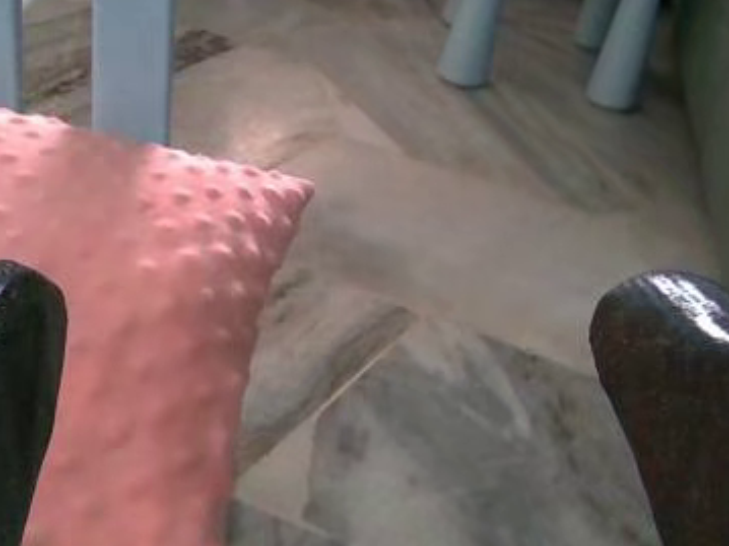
### How much distance separates the camera from the surface at (677,471)? Answer in a sentence.
The camera sees the surface at (677,471) at a depth of 90 mm.

### Is the surface at (334,520) in excess of 570 mm from the lens?
yep

### what is distance of the surface at (472,335) to the camera
Tell me briefly.
The depth at the surface at (472,335) is 925 mm.

### Given the surface at (654,5) and the surface at (695,333), return the one closer to the camera. Answer in a sentence.
Comparing how far the surface at (654,5) and the surface at (695,333) are from the camera, the nearer is the surface at (695,333).

### From where this photo was taken, how far away is the surface at (309,441)? Tell me briefly.
The surface at (309,441) sits 790 mm from the camera.

### Can you measure the surface at (334,520) to the surface at (650,356)? Answer in a sentence.
Between the surface at (334,520) and the surface at (650,356), the distance is 668 mm.

### Find the distance between the surface at (677,471) and the surface at (472,335). Answer in a sentence.
The straight-line distance between the surface at (677,471) and the surface at (472,335) is 841 mm.

### Find the real distance, not the image one, between the surface at (309,441) and the surface at (695,333). Reply in plain English.
Straight-line distance, the surface at (309,441) to the surface at (695,333): 725 mm.

